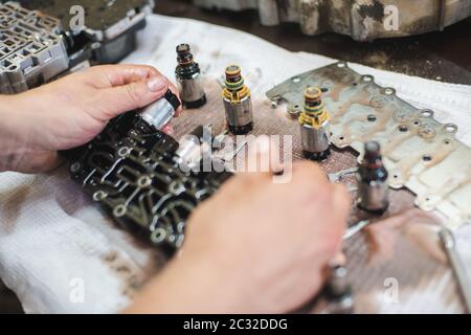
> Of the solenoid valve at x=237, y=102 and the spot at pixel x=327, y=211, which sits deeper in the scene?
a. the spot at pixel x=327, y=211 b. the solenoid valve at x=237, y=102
b.
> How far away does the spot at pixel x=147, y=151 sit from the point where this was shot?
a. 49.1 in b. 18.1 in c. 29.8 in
c.
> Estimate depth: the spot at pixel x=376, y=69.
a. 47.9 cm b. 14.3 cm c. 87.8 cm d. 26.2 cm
c.
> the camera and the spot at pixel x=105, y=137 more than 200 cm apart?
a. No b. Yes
a.
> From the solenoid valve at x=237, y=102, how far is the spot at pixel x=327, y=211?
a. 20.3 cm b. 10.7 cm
a.
